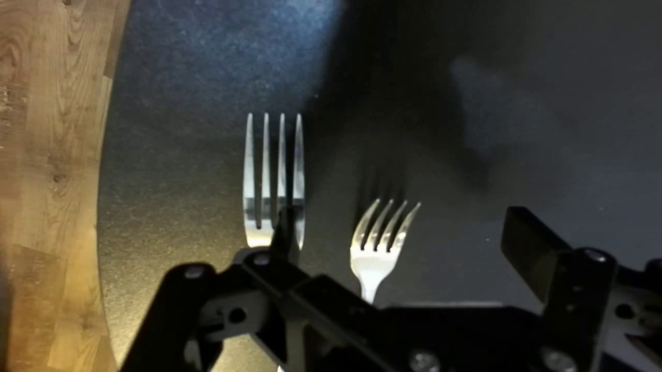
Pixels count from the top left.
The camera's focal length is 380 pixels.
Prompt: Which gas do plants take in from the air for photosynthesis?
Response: Carbon dioxide

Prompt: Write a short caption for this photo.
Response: Metal forks on a dark surface

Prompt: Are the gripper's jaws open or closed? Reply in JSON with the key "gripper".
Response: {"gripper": "open"}

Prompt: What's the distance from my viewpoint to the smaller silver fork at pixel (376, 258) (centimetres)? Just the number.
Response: 19.1

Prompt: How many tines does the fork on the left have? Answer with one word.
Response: Four

